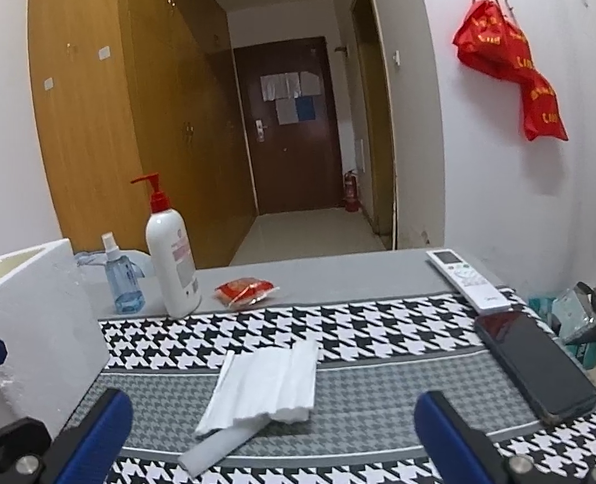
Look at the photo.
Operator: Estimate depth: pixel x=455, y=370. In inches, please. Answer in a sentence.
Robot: The depth of pixel x=455, y=370 is 11.3 inches.
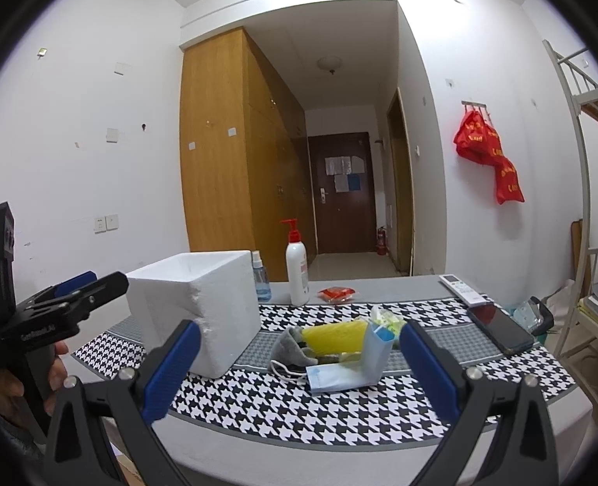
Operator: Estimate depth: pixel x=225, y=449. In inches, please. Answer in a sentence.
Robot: The depth of pixel x=225, y=449 is 7.0 inches.
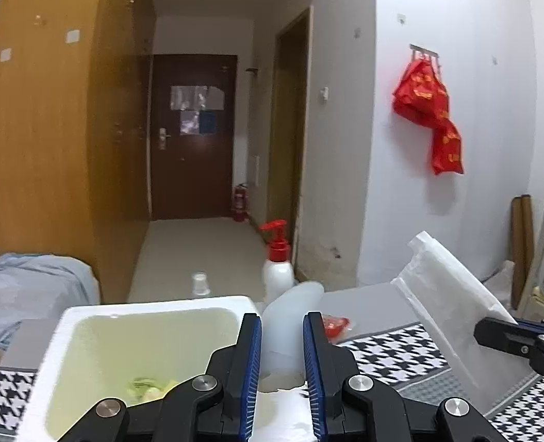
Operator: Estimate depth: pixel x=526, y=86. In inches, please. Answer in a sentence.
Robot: The depth of pixel x=526, y=86 is 64.4 inches.
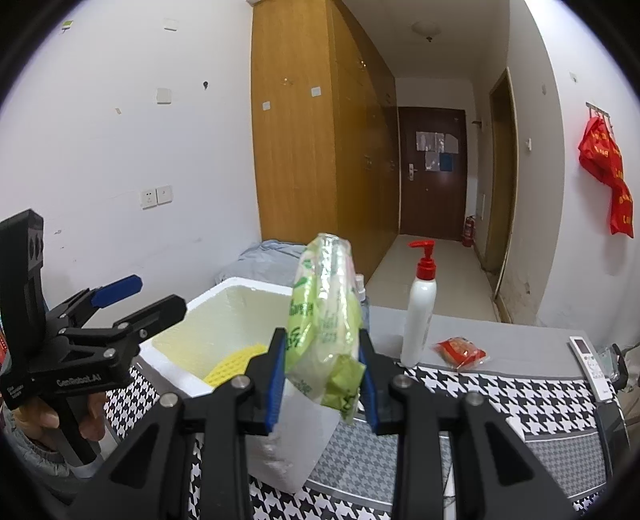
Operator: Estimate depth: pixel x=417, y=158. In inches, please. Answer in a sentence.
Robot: The depth of pixel x=417, y=158 is 125.9 inches.
